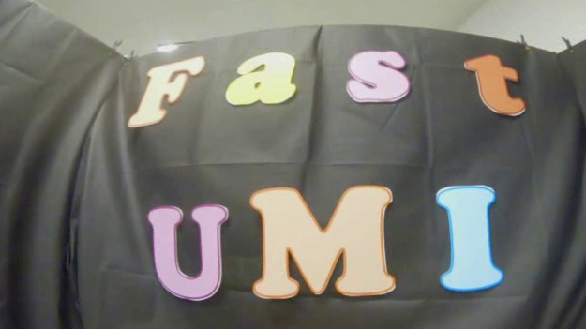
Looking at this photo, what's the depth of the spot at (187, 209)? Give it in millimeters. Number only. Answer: 856
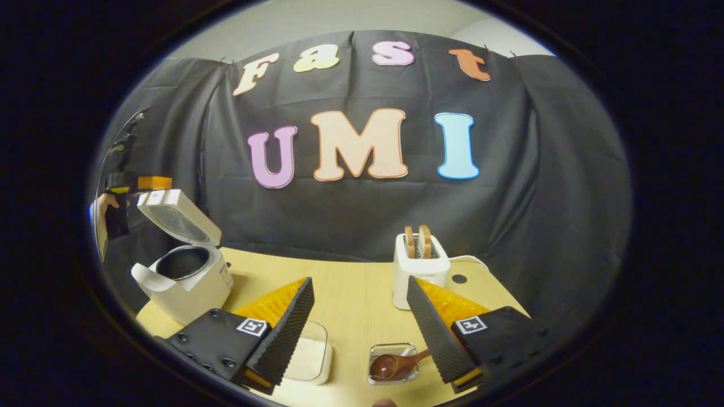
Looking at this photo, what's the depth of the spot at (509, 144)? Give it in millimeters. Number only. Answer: 530
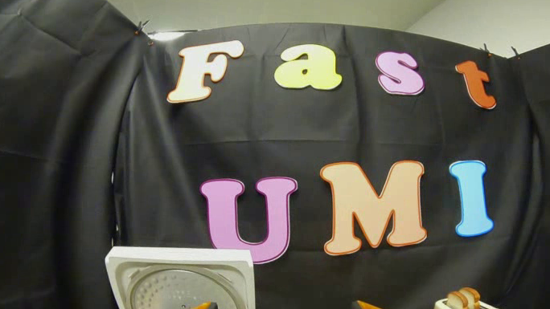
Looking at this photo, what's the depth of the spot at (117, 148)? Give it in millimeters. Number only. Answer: 805
